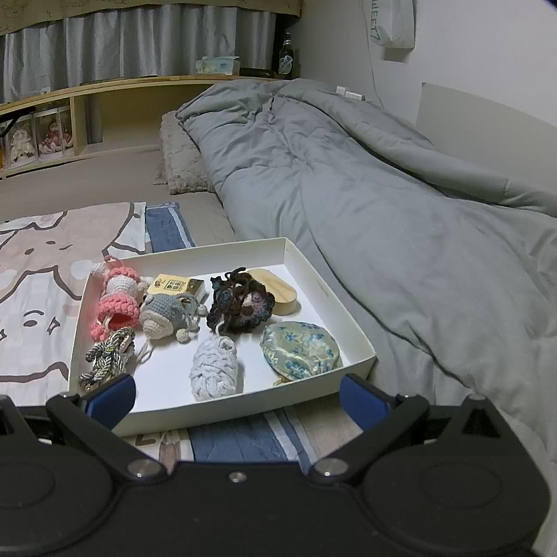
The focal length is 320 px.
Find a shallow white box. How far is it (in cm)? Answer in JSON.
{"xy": [208, 262], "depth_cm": 49.6}
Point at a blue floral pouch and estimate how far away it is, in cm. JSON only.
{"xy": [298, 351], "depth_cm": 33.3}
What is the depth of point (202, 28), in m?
1.075
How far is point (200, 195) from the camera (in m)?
0.851
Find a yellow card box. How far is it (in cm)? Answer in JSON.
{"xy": [172, 285], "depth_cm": 43.7}
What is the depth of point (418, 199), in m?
0.455
